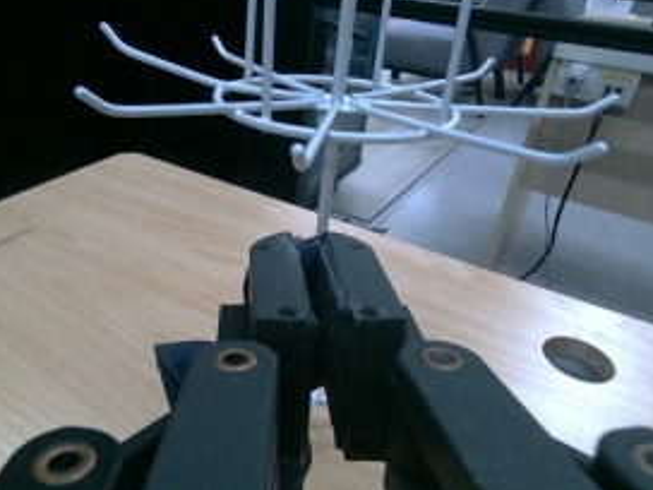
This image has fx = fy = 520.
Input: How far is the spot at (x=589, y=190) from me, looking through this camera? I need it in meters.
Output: approx. 1.41 metres
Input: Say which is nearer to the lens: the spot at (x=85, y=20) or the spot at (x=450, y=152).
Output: the spot at (x=85, y=20)
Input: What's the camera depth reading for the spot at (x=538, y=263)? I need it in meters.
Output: approx. 1.61 metres
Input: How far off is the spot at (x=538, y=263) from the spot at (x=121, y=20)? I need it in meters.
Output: approx. 1.35 metres
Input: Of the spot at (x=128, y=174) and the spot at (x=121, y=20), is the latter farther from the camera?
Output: yes
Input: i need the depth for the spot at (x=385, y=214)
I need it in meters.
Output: approx. 1.95 metres
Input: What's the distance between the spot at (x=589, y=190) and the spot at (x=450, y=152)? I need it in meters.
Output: approx. 1.19 metres
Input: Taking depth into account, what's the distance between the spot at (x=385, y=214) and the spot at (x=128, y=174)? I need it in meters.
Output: approx. 1.43 metres
